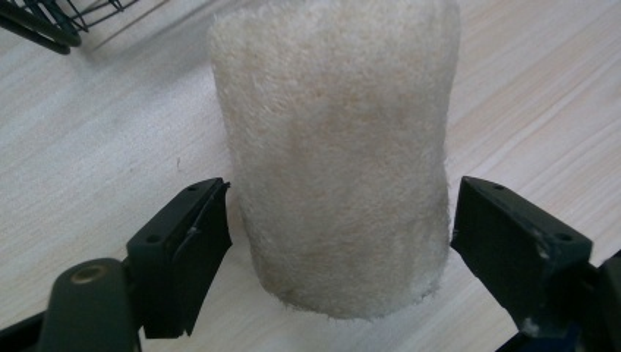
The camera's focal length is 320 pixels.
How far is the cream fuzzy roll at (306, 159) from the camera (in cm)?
6.5
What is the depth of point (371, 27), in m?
0.061
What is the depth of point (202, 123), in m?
0.120
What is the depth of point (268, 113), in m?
0.068
